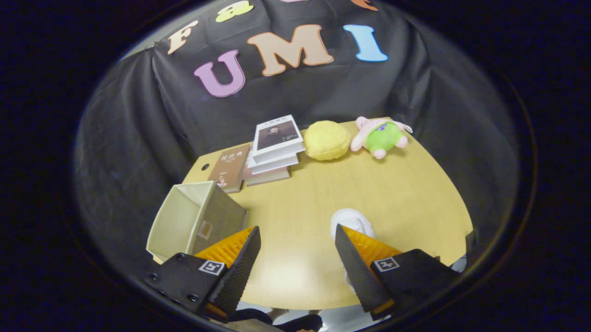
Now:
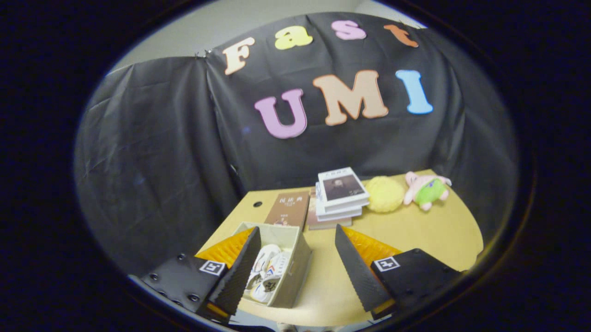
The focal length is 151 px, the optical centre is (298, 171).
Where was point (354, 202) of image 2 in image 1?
[286, 148]
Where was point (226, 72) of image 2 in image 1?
[168, 52]
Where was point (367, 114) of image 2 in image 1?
[309, 62]
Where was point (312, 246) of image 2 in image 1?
[246, 204]
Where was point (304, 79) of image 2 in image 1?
[240, 40]
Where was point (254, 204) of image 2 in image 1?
[202, 168]
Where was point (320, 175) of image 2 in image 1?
[259, 126]
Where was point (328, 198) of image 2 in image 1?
[259, 146]
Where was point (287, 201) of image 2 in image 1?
[228, 158]
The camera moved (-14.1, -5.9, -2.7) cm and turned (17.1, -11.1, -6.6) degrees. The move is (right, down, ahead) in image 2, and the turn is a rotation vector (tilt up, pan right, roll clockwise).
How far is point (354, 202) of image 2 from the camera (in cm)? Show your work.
Match in image 1: (286, 148)
Lens distortion: too large to triangulate
Depth by eye ≈ 49.7 cm
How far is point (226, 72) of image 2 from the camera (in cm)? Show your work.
Match in image 1: (168, 52)
Lens distortion: too large to triangulate
Depth by eye ≈ 75.9 cm
